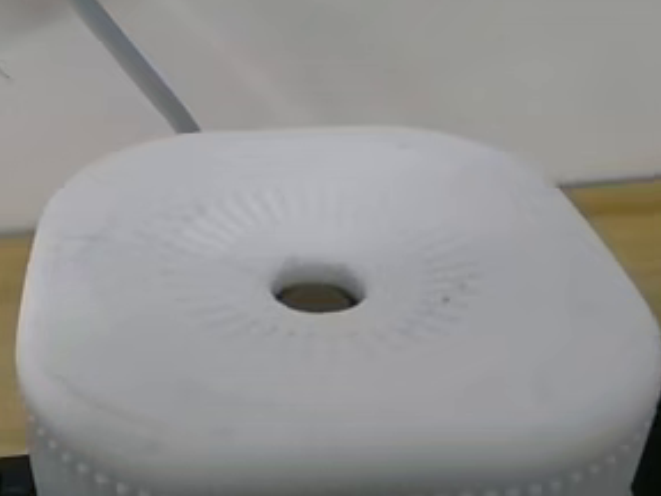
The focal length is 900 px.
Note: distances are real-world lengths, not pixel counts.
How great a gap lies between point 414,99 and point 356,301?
0.228 meters

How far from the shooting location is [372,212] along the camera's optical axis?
0.094 meters

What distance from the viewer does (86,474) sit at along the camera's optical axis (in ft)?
0.226

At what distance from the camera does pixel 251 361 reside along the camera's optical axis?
7.4 cm

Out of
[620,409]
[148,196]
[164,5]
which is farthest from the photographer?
[164,5]

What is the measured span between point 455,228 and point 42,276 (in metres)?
0.041

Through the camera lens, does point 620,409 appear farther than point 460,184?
No

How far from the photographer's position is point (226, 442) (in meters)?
0.066

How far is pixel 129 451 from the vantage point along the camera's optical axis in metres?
0.066

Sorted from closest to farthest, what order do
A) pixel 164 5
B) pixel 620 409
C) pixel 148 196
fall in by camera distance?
pixel 620 409, pixel 148 196, pixel 164 5

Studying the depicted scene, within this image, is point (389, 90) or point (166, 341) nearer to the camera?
point (166, 341)

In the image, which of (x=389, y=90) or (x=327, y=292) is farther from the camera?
(x=389, y=90)

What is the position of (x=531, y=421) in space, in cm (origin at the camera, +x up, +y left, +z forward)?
(-1.3, -1.5, 7.1)

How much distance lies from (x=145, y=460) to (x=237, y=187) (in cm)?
3.8

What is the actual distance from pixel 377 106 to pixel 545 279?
0.759 feet

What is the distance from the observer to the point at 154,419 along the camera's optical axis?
0.220 ft

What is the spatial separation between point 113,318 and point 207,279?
0.033 feet

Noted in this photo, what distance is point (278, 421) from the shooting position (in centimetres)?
6.8

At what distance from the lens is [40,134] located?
0.338 meters

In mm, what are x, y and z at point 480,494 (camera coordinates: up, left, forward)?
(-19, -11, 70)

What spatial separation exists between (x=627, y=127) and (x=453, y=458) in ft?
0.868

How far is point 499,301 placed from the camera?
0.270 ft

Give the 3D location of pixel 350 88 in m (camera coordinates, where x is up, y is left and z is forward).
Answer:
(0.052, -0.006, 0.304)
